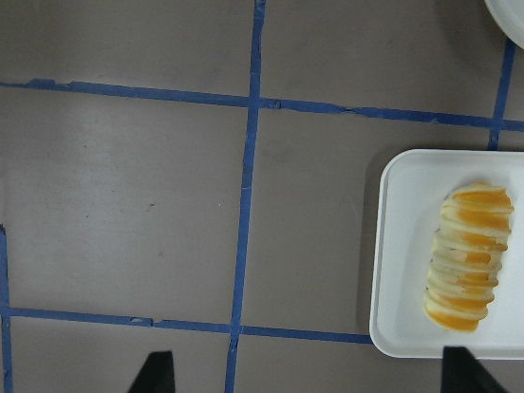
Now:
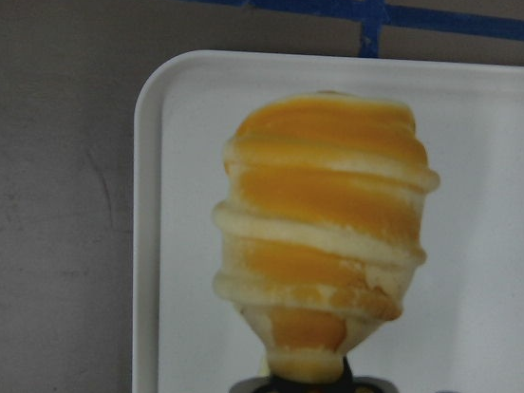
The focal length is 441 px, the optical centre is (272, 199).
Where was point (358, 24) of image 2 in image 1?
[488, 130]
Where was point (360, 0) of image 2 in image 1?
[490, 118]
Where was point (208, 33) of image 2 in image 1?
[412, 136]
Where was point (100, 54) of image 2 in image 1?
[357, 148]
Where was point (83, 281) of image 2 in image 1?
[341, 259]
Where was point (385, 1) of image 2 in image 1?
[503, 118]
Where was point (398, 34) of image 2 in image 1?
[509, 134]
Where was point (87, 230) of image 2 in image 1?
[345, 234]
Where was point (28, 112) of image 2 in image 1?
[319, 177]
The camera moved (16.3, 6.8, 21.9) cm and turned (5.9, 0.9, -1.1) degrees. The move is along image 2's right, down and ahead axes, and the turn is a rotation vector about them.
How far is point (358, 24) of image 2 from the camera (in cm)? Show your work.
In image 1: (488, 130)
Lens distortion: small
With the camera's turn undone = (488, 130) rotated by (-5.9, -0.9, 1.1) degrees = (478, 180)
Parallax in y = 180 − 24 = 156 px
Pixels from centre = 180 − 199 = -19 px
Depth = (focal length × move down − pixels from centre × move ahead) / parallax = (441 × 6.8 − (-19) × 21.9) / 156 = (2998.8 − (-416.1)) / 156 = 3414.9 / 156 = 21.9 cm
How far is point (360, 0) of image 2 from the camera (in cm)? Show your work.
In image 1: (490, 118)
Lens distortion: small
With the camera's turn undone = (490, 118) rotated by (-5.9, -0.9, 1.1) degrees = (480, 169)
Parallax in y = 169 − 0 = 169 px
Pixels from centre = 169 − 199 = -30 px
Depth = (focal length × move down − pixels from centre × move ahead) / parallax = (441 × 6.8 − (-30) × 21.9) / 169 = (2998.8 − (-657)) / 169 = 3655.8 / 169 = 21.6 cm
